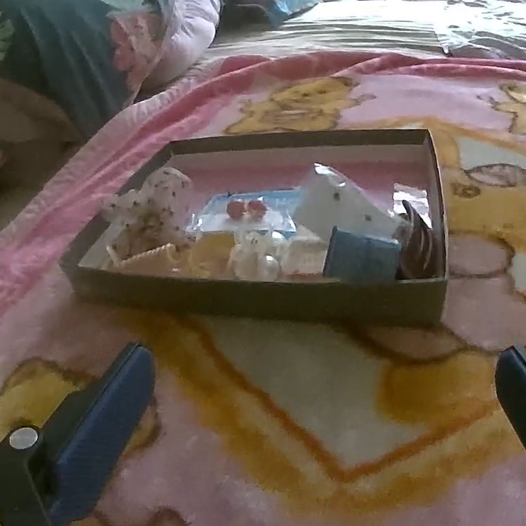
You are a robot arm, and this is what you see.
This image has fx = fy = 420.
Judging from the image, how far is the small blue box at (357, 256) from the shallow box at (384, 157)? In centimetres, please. 21.2
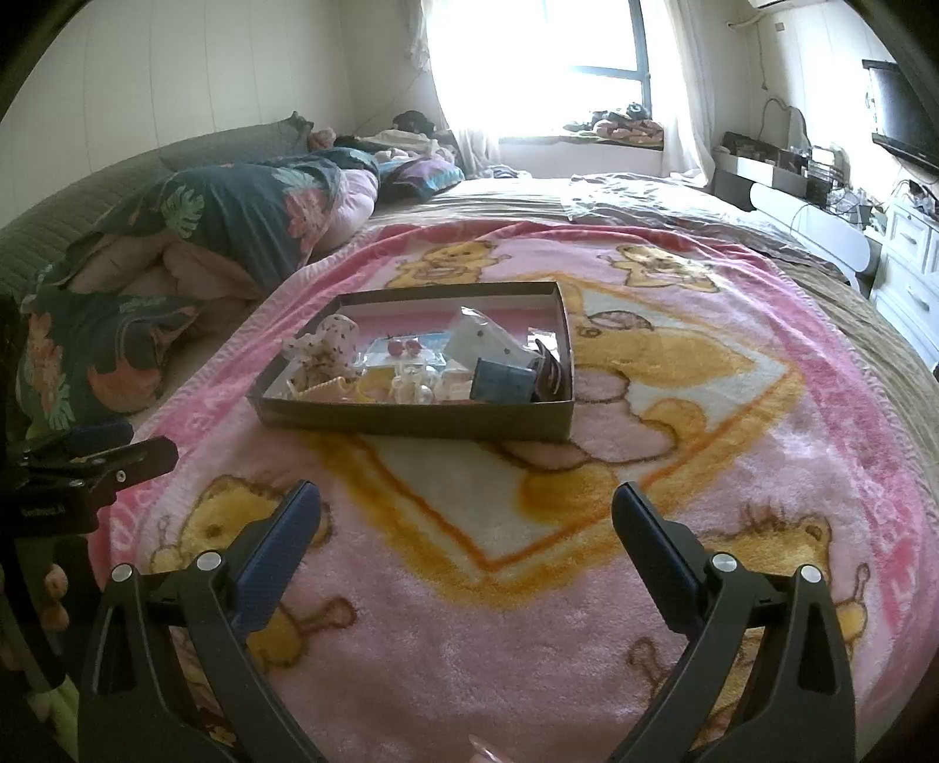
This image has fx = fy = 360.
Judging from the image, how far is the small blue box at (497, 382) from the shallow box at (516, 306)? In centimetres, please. 21.3
